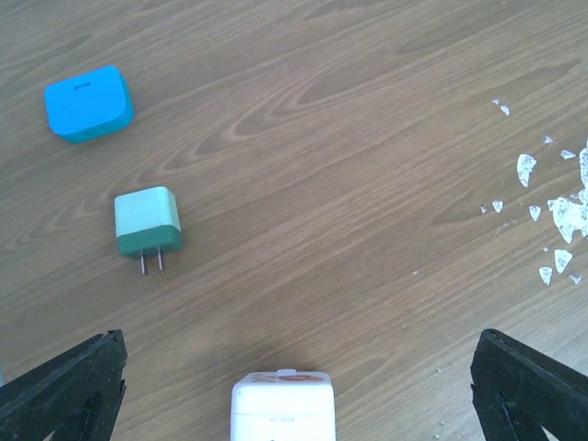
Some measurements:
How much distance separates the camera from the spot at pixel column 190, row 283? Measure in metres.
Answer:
0.276 m
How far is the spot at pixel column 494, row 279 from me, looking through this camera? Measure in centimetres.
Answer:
26.5 cm
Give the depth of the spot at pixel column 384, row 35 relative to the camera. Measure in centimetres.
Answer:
32.7 cm
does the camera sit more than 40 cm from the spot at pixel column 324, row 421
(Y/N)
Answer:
N
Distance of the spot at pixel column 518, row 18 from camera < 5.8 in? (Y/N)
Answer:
N
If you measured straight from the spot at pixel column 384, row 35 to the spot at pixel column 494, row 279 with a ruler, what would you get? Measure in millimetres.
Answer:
224 mm
